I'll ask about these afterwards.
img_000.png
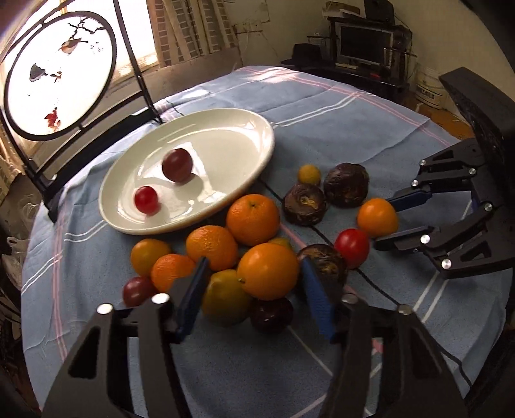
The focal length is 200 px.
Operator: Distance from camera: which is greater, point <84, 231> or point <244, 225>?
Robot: point <84, 231>
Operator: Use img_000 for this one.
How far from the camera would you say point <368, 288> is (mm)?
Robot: 129 millimetres
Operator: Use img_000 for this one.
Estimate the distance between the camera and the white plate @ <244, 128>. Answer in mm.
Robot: 284 millimetres
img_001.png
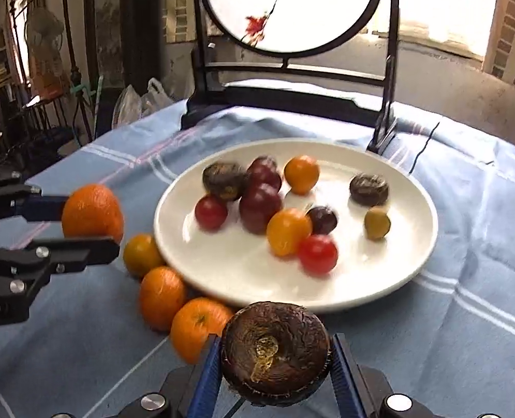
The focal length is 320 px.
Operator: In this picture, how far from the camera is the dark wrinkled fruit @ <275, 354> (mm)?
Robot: 100 millimetres
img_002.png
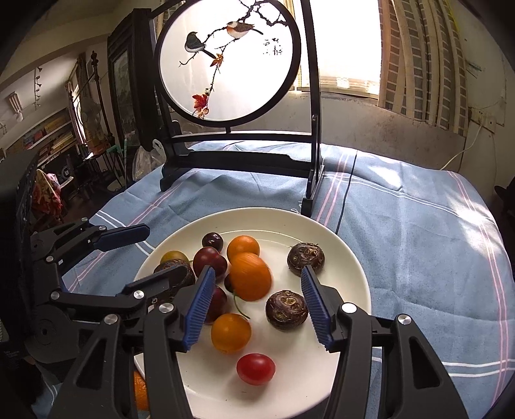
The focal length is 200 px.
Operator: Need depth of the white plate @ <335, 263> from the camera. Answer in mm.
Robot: 206 millimetres
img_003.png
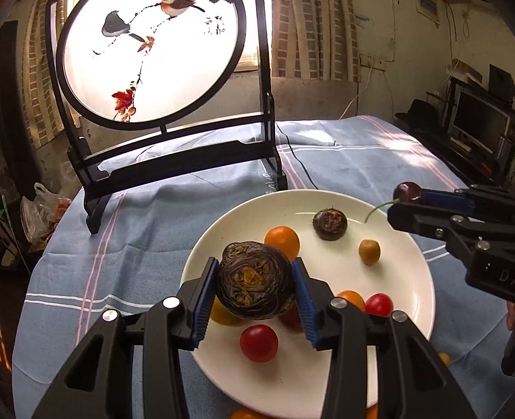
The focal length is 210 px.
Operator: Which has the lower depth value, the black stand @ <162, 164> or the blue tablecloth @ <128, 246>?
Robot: the blue tablecloth
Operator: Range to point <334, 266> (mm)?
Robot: 215 millimetres
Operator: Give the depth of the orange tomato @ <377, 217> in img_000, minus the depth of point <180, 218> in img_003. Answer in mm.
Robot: -159 millimetres
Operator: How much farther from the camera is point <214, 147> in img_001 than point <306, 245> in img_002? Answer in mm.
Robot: 248 millimetres
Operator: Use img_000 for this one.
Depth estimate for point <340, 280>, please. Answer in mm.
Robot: 120 millimetres
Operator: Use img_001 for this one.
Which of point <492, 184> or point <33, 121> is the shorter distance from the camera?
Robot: point <492, 184>
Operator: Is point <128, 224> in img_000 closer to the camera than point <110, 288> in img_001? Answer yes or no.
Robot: yes
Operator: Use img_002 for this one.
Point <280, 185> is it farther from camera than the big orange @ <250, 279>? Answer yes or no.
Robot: yes
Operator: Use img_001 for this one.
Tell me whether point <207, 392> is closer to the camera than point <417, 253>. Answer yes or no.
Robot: yes
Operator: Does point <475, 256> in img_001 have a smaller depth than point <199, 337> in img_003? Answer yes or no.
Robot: no
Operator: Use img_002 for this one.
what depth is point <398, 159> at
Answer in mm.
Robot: 776 millimetres
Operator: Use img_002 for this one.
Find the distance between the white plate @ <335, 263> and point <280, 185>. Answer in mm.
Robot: 226 millimetres
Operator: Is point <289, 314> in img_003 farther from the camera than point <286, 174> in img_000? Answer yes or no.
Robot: no
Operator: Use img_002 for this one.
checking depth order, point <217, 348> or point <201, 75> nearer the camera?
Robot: point <217, 348>
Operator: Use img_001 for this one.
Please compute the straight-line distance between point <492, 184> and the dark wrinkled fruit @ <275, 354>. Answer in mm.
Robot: 434 millimetres
